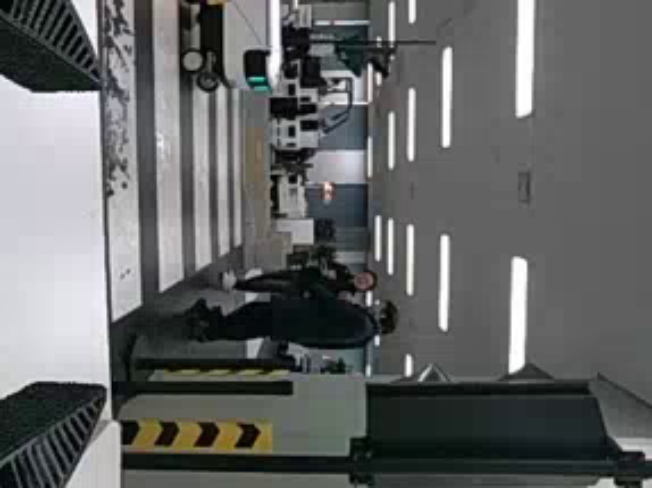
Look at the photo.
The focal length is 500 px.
| less depth (the point at (480, 307) vs the point at (634, 446)) | point at (634, 446) |
| the point at (32, 139) camera distance (meters) | 0.4 |
| further back: the point at (580, 398) or the point at (535, 244) | point at (535, 244) |
| distance from camera to the point at (621, 250) (meters) | 2.9 |
| depth at the point at (266, 178) (meters) | 8.0 |
